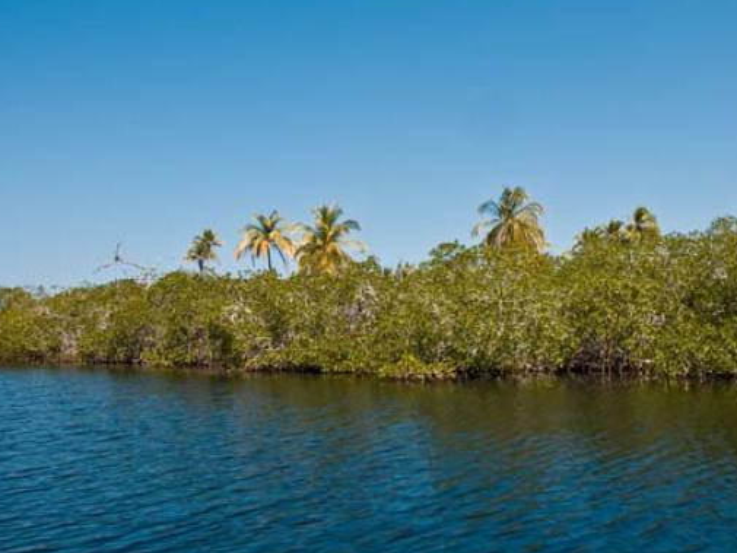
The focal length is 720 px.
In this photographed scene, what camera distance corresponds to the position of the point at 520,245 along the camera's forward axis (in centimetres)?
5583

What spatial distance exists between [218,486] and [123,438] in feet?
28.2

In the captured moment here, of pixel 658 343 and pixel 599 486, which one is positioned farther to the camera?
pixel 658 343

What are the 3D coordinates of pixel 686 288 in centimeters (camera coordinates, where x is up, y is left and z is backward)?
(-72, -1989, -4327)

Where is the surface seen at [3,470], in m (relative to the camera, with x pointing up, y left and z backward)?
(-5.30, 9.84, -20.54)

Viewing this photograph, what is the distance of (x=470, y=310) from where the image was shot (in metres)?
44.6

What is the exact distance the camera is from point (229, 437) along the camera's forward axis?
2514cm

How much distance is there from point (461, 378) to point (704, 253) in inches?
677

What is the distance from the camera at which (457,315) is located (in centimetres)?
4463

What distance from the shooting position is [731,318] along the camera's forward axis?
1627 inches

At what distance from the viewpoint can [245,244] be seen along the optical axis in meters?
75.9

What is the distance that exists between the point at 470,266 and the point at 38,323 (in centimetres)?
4408

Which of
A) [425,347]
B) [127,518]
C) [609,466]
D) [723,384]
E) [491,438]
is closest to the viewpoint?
[127,518]

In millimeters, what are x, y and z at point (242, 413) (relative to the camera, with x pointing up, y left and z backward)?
(-5842, 5258, -31068)

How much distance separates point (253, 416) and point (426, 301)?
18583 mm

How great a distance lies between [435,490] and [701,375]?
30020mm

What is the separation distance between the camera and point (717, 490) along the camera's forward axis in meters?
15.8

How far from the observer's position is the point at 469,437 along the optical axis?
2372cm

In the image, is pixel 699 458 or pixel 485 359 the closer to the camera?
pixel 699 458

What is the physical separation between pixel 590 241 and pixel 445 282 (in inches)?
489

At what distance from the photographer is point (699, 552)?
39.4ft

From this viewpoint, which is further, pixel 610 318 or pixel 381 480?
pixel 610 318

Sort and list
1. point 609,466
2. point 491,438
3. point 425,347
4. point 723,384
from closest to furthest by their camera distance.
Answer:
point 609,466 → point 491,438 → point 723,384 → point 425,347
